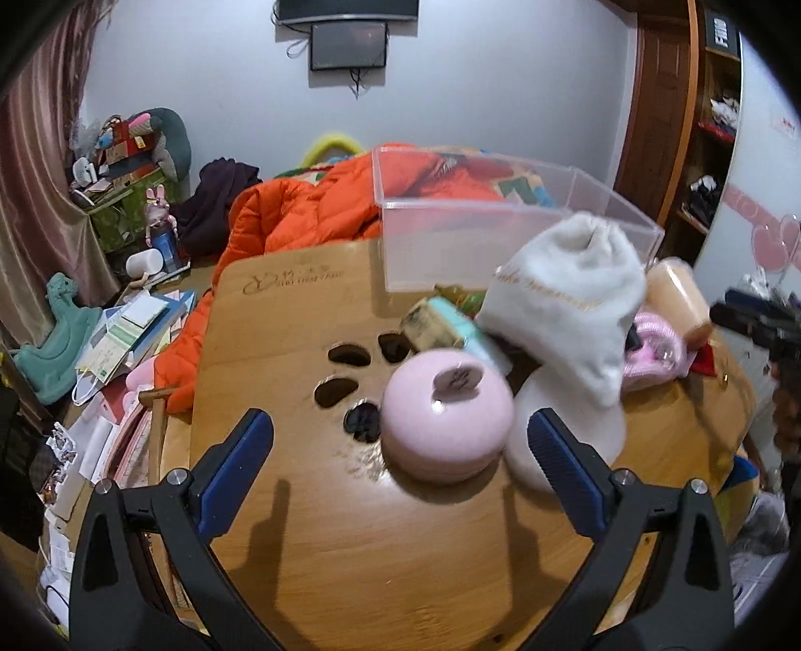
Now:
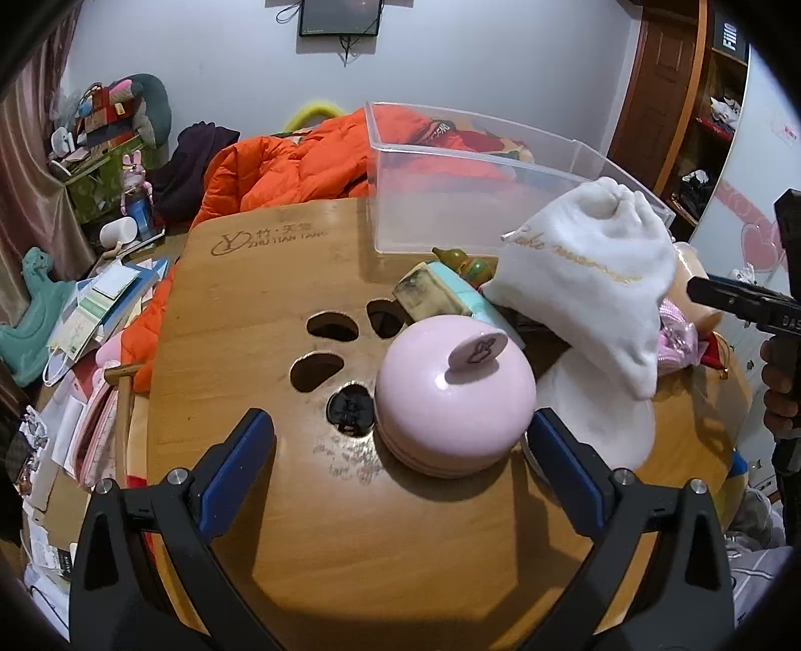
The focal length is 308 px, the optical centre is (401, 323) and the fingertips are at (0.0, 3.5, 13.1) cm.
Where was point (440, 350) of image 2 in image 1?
[427, 377]
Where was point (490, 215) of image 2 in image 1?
[491, 248]
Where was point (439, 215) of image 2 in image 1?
[443, 254]
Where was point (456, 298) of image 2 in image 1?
[451, 330]
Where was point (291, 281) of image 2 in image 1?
[313, 317]
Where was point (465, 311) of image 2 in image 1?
[458, 340]
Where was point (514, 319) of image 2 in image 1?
[503, 343]
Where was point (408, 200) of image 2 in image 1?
[411, 245]
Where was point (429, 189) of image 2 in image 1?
[429, 234]
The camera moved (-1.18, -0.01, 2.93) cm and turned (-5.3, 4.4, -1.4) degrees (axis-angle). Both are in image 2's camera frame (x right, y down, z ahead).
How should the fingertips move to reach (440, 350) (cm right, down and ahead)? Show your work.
In image 1: (427, 377)
Lens distortion: small
Without the rotation = (427, 377) rotated by (5.3, -4.4, 1.4) degrees = (402, 348)
Disparity in x = 402 - 440 = -38 px
Pixels from centre = 402 - 401 = 1 px
Depth = (focal length * move right - pixels from centre * move ahead) / disparity = (308 * (-1.18) - 1 * 2.93) / (-38) = (-363.44 - 2.93) / (-38) = -366.37 / (-38) = 9.6 cm
Right of the camera = (x - centre x) * depth / focal length = (440 - 401) * 9.6 / 308 = 1.2 cm
Down from the camera = (y - centre y) * depth / focal length = (350 - 323) * 9.6 / 308 = 0.8 cm
Offset = (right, down, depth) - fingertips = (1.2, 0.8, 9.6) - (0.0, 3.5, 13.1) = (1.2, -2.7, -3.5) cm
Would closing now pinch that exact spot? no
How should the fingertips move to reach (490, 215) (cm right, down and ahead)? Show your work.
In image 1: (491, 248)
Lens distortion: too large to triangulate
Depth by eye ≈ 17.9 cm
Right of the camera ≈ 5.6 cm
Down from the camera ≈ -6.8 cm
Offset = (right, down, depth) - fingertips = (5.6, -6.8, 17.9) - (0.0, 3.5, 13.1) = (5.6, -10.3, 4.8) cm
Would closing now pinch that exact spot? no
